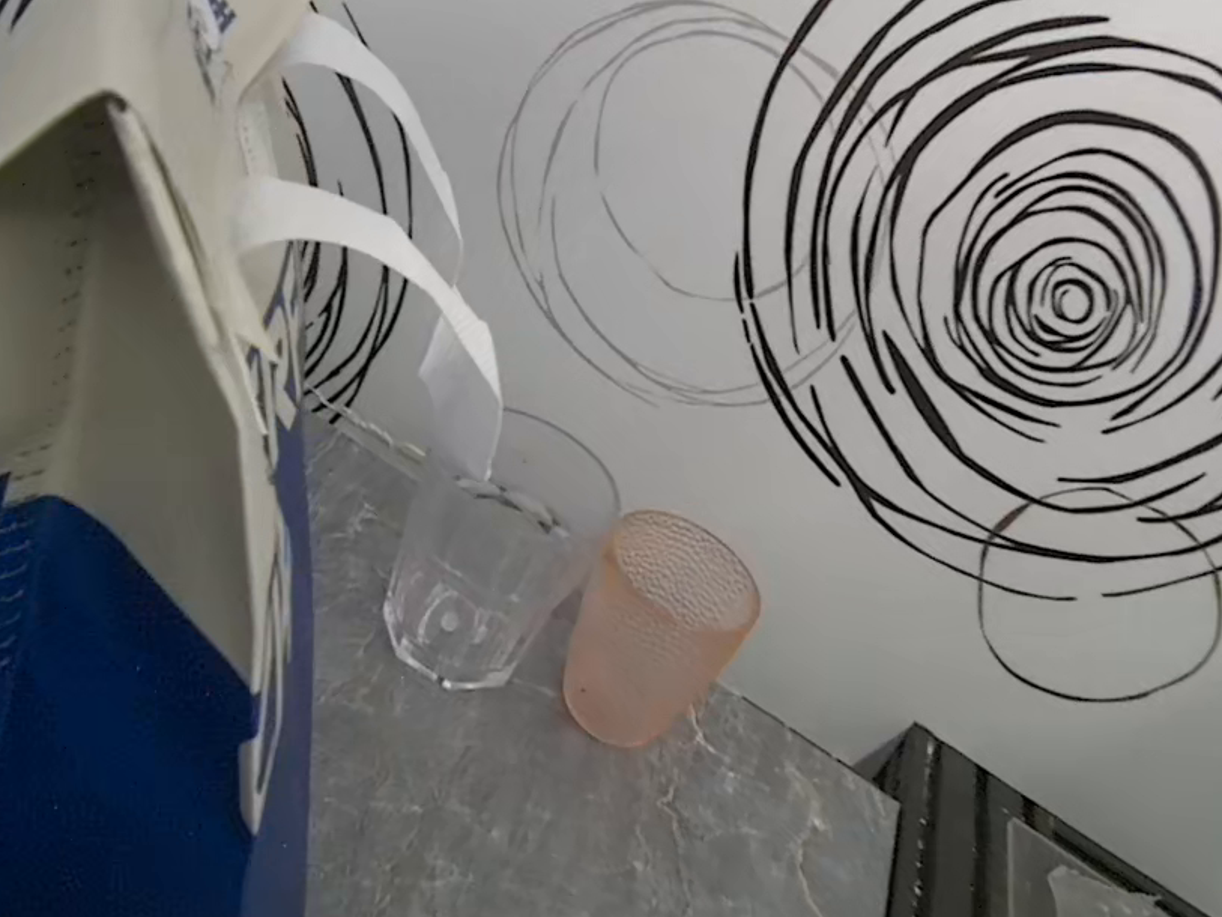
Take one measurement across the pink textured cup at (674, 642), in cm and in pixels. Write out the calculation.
Physical size ≈ 6.7 cm
Edge pixels: (579, 605), (729, 663)
Size in the image = √((729 − 579)² + (663 − 605)²) = 161 px
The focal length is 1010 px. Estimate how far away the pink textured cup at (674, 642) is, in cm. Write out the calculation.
Depth = focal length × physical size ÷ size in the image = 1010 × 6.7 ÷ 161 = 42.0 cm
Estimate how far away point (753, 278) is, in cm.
51.8
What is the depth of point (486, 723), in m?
0.425
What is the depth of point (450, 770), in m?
0.398
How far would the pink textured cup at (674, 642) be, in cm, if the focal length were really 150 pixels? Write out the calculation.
Depth = focal length × physical size ÷ size in the image = 150 × 6.7 ÷ 161 = 6.2 cm
